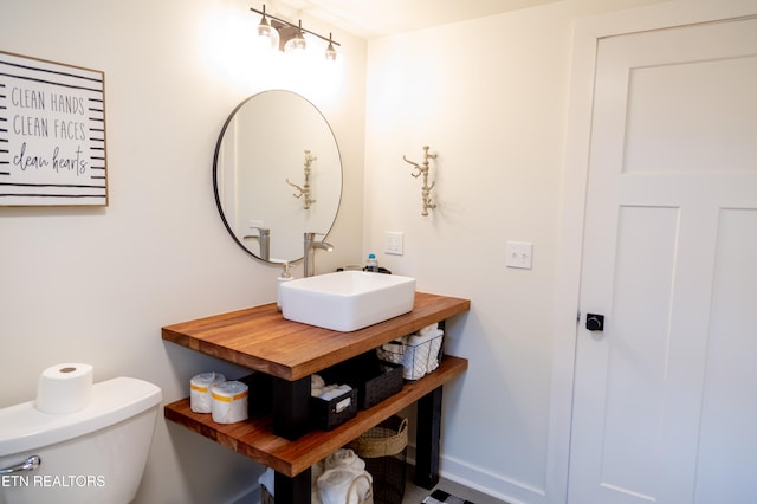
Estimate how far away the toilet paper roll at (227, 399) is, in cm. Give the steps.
Edges: (230, 380), (229, 424)
Real span ≈ 14.7 cm
Apparent span = √((230 − 229)² + (424 − 380)²) = 44 px
Focal length ≈ 470 px
Distance = focal length × real span ÷ apparent span = 470 × 14.7 ÷ 44 = 157.0 cm
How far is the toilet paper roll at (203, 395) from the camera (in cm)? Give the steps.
Edges: (208, 372), (208, 413)
Real span ≈ 14.5 cm
Apparent span = 413 − 372 = 41 px
Distance = focal length × real span ÷ apparent span = 470 × 14.5 ÷ 41 = 166.2 cm
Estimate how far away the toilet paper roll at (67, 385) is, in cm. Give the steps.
Edges: (36, 389), (91, 389)
Real span ≈ 14.8 cm
Apparent span = 91 − 36 = 55 px
Distance = focal length × real span ÷ apparent span = 470 × 14.8 ÷ 55 = 126.5 cm
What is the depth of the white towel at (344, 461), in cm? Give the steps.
Edges: (324, 461), (365, 463)
Real span ≈ 15.8 cm
Apparent span = √((365 − 324)² + (463 − 461)²) = 41 px
Distance = focal length × real span ÷ apparent span = 470 × 15.8 ÷ 41 = 181.1 cm
